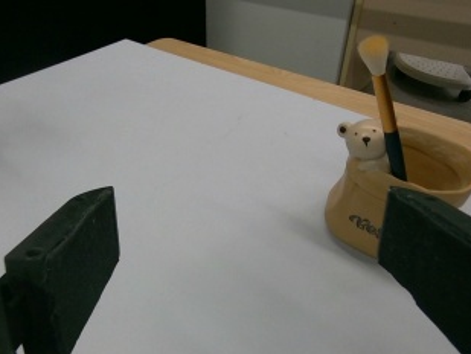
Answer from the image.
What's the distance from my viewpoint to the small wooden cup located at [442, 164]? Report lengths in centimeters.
22.8cm or so.
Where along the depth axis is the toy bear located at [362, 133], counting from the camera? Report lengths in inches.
That's 7.7in.
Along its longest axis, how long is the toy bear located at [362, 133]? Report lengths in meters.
Around 0.030m long.
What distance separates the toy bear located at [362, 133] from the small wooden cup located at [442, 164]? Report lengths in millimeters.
I'd say 79mm.
